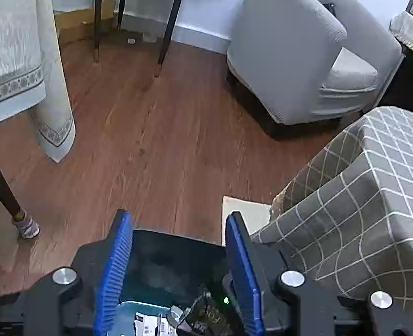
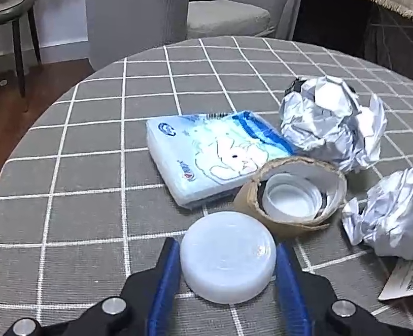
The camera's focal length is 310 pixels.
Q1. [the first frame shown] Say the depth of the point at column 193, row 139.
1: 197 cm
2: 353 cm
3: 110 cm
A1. 3: 110 cm

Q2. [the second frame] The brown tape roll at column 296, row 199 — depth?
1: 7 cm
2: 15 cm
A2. 2: 15 cm

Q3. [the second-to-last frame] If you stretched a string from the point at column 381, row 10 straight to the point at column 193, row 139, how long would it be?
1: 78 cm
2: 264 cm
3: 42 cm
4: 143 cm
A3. 4: 143 cm

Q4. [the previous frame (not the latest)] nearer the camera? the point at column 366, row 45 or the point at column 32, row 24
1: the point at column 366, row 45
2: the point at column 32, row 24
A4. 2: the point at column 32, row 24

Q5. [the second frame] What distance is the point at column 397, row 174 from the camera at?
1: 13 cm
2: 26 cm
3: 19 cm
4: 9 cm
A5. 1: 13 cm

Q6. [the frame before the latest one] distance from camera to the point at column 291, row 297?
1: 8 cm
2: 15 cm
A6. 1: 8 cm

